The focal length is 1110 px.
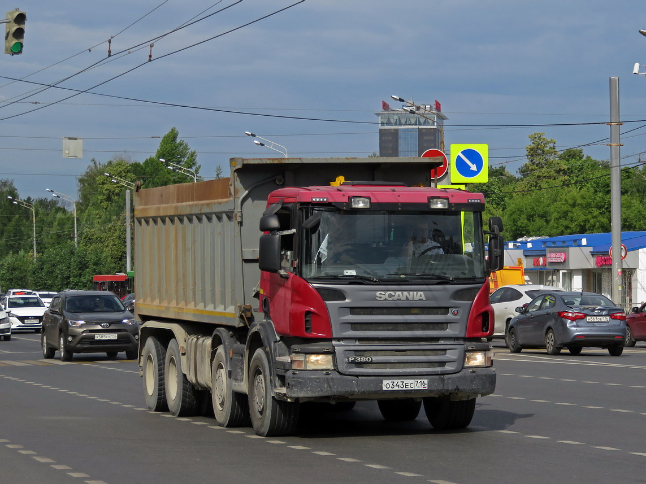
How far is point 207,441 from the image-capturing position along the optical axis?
11320 millimetres

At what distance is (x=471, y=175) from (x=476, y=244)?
46.1ft

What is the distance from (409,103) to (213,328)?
2757 centimetres

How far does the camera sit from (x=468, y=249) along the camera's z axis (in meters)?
11.3

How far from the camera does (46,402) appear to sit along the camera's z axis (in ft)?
52.9

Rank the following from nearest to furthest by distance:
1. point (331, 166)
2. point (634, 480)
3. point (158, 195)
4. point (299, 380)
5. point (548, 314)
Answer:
1. point (634, 480)
2. point (299, 380)
3. point (331, 166)
4. point (158, 195)
5. point (548, 314)

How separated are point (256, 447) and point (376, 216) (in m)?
2.56

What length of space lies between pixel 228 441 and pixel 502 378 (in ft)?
30.8

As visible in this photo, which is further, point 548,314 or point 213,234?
point 548,314

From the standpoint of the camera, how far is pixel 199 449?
421 inches

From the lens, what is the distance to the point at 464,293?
36.3 ft

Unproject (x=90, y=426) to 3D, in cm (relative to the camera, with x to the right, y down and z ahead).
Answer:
(-269, 213, 1281)

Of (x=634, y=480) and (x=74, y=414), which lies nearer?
(x=634, y=480)

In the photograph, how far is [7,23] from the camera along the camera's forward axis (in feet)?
66.9

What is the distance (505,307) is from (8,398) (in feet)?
58.0

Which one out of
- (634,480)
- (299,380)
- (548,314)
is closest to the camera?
(634,480)

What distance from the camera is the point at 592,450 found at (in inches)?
407

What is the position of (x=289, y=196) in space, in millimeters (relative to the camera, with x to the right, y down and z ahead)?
(-340, -460, 11156)

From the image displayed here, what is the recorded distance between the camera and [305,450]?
1046 centimetres

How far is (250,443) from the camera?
36.4 ft

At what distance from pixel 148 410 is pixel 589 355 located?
48.1ft

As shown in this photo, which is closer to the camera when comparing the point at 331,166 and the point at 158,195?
the point at 331,166

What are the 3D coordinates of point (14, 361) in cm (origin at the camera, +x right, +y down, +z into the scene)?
(-766, 298, 2759)
